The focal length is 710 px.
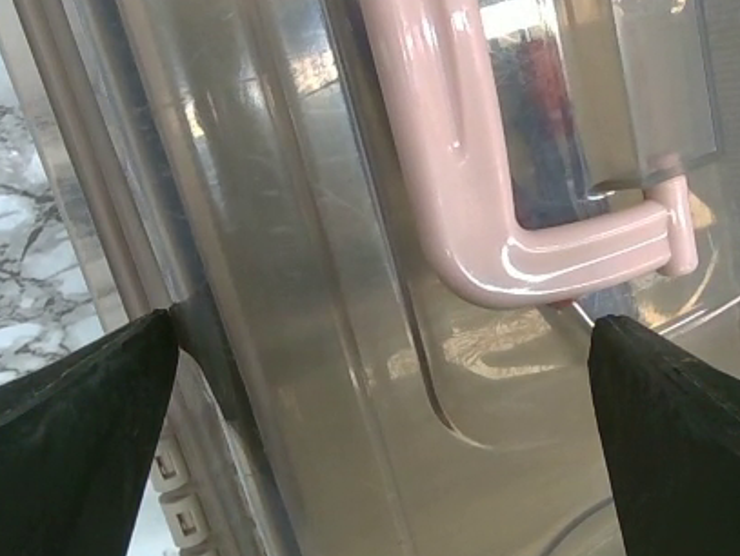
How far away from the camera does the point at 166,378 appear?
143mm

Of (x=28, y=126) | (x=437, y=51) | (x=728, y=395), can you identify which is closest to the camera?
(x=728, y=395)

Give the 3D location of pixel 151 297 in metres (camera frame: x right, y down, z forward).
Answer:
(-0.045, 0.004, 0.152)

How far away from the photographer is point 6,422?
0.302ft

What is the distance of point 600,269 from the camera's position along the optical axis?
152 millimetres

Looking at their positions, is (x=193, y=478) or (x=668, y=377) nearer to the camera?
(x=668, y=377)

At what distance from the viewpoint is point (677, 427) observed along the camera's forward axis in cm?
9.7

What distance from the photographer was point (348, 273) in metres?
0.15

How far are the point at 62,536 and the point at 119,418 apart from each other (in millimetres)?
22

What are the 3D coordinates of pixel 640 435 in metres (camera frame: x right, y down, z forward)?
(0.044, 0.025, 0.113)

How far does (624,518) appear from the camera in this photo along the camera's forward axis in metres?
0.12

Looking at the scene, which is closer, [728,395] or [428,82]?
[728,395]

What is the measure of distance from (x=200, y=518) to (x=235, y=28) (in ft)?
0.36

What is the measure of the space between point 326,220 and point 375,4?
4.5cm

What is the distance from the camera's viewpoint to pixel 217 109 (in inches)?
5.31

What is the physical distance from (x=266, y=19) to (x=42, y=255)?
0.20 meters

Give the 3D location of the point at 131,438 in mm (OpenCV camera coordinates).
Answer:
(-41, 28, 127)

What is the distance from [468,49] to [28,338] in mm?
247

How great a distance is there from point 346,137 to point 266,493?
0.252 ft

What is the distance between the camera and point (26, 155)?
0.956ft

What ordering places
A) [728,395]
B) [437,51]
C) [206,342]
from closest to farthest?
[728,395] → [437,51] → [206,342]

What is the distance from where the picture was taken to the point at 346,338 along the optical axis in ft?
0.50

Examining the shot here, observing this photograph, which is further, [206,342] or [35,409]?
[206,342]
